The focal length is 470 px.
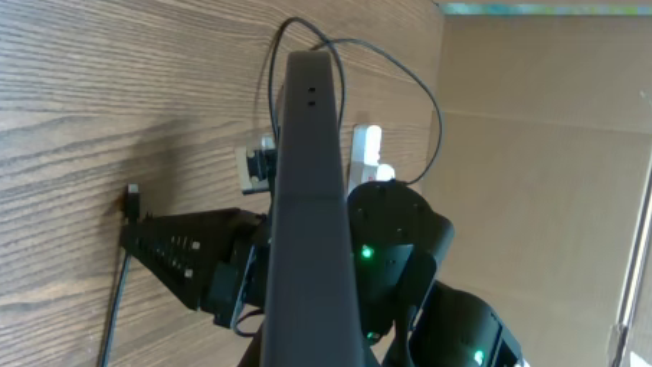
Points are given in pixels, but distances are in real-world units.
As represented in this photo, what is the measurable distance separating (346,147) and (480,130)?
452mm

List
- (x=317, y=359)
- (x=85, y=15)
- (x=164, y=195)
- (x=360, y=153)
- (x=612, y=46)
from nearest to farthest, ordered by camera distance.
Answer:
(x=317, y=359), (x=85, y=15), (x=164, y=195), (x=360, y=153), (x=612, y=46)

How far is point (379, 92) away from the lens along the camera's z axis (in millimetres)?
790

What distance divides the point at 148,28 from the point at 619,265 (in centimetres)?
95.6

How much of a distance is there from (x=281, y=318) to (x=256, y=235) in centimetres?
26.4

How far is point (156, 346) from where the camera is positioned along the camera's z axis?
43.2 cm

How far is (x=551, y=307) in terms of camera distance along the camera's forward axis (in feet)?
3.26

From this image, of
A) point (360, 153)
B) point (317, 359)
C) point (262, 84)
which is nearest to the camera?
point (317, 359)

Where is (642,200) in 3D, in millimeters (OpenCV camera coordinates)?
(607, 33, 902)

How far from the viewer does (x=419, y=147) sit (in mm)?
1034

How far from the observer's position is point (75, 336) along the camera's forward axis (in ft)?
1.16

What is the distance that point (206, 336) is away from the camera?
0.49 metres

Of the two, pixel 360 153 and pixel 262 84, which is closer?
pixel 262 84

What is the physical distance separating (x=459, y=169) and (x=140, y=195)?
82.2cm

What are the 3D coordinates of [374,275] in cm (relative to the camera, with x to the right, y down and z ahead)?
(3.1, 6.0, 30.5)

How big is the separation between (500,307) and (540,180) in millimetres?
294

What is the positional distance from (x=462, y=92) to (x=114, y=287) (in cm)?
87.6

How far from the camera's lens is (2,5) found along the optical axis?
0.27 meters

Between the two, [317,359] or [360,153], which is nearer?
[317,359]

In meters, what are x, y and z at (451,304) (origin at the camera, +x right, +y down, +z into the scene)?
(0.090, 0.087, 0.338)

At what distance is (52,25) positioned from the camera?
11.83 inches

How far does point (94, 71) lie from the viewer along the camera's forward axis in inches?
13.09

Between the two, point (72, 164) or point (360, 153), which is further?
point (360, 153)
